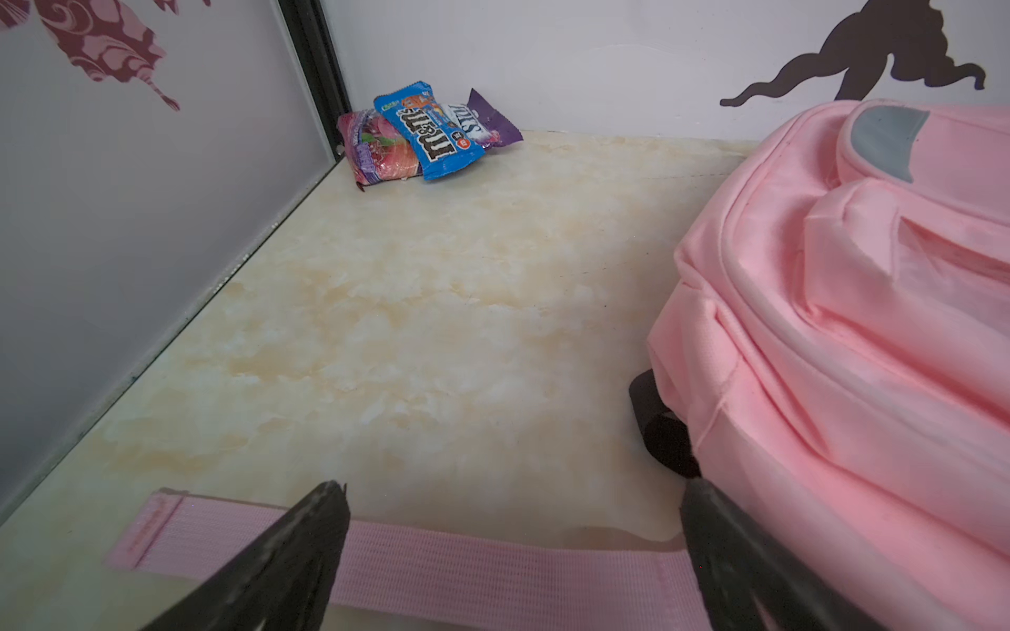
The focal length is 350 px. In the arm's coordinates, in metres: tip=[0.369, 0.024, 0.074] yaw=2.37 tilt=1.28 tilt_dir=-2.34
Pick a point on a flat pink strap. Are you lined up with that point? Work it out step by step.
Flat pink strap: pixel (492, 567)
Where the gripper would land if it went straight down: (510, 565)
Offset right in the image ≈ -0.007 m
Offset up in the image ≈ -0.001 m
Image right, in the arm's axes = (cos(yaw), sin(yaw)) = (cos(2.37), sin(2.37)) = (-0.717, 0.697)
Image up, in the arm's axes = (-sin(yaw), cos(yaw)) = (-0.697, -0.717)
Move = offset right × image right + offset up × image up = -0.007 × (-0.717, 0.697) + (-0.001) × (-0.697, -0.717) = (0.006, -0.004) m
Target = tip + move = (0.369, 0.024) + (0.006, -0.004) = (0.375, 0.020) m
Distance to move = √(0.006² + (-0.004)²) = 0.007 m
Lined up (within 0.02 m)? 0.007 < 0.02, so yes
